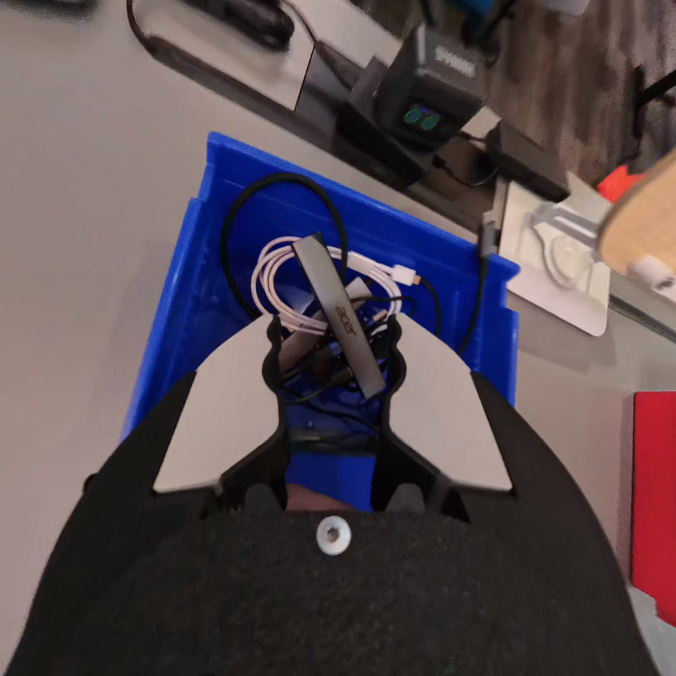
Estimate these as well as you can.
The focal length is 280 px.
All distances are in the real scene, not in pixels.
How far is point (177, 12) from point (291, 116)?
0.111m
What distance is point (291, 116) from the camera at?
0.261m
Give me the direct distance from point (420, 183) to point (654, 126).
3.170m
